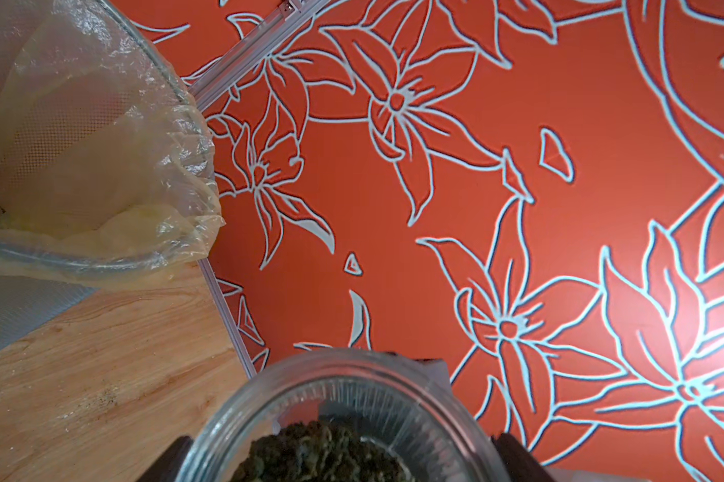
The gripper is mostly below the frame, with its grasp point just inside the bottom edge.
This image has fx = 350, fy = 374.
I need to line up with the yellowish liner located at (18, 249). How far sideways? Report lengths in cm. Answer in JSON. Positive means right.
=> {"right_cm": -15.2}
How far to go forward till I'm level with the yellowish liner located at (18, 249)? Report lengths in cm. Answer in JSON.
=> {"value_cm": 8.5}
